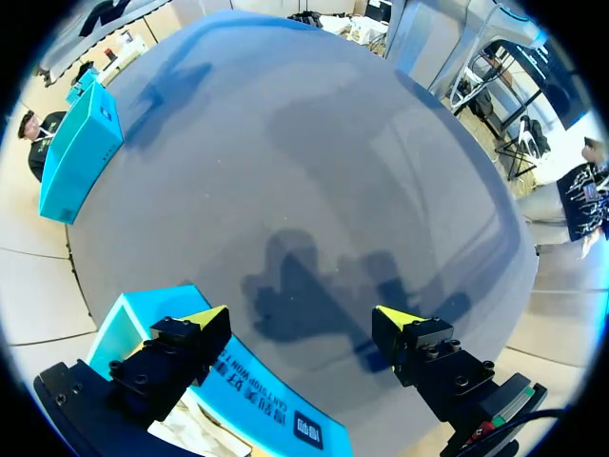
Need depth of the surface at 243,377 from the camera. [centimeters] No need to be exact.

The camera is 19 centimeters from the surface at 243,377.

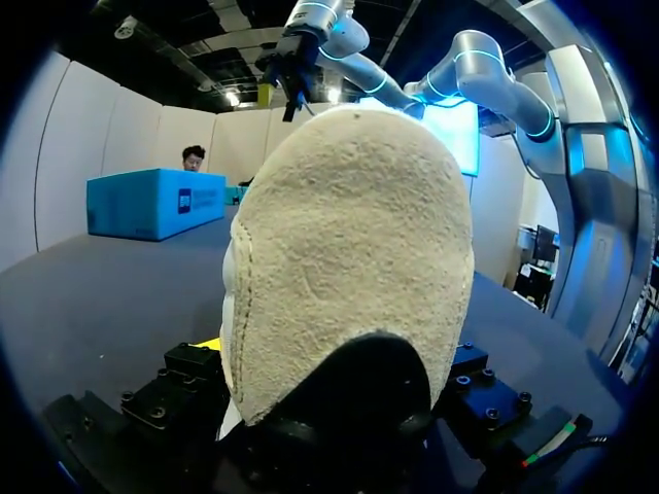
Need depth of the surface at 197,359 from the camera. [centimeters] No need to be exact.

The camera is 6 centimeters from the surface at 197,359.

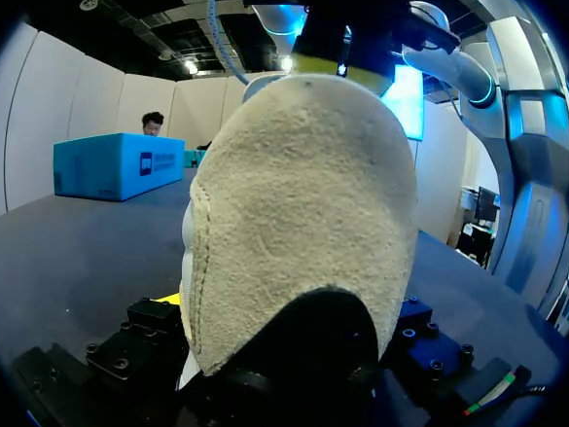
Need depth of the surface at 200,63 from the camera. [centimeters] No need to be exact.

The camera is 378 centimeters from the surface at 200,63.

